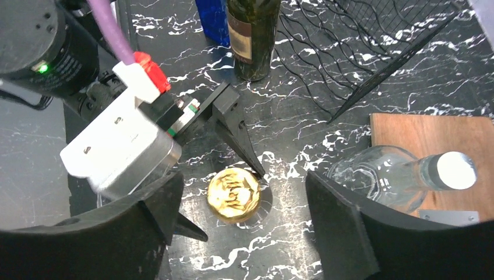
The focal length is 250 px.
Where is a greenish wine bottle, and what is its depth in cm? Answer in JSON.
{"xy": [251, 14], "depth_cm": 31.7}
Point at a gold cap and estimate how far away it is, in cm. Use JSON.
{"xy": [233, 189], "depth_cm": 12.9}
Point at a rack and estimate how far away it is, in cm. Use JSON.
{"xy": [376, 31], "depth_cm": 51.7}
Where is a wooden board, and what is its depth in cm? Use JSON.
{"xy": [429, 135], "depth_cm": 45.2}
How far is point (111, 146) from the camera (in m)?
0.12
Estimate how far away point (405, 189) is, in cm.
27.7
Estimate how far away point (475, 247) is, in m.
0.04
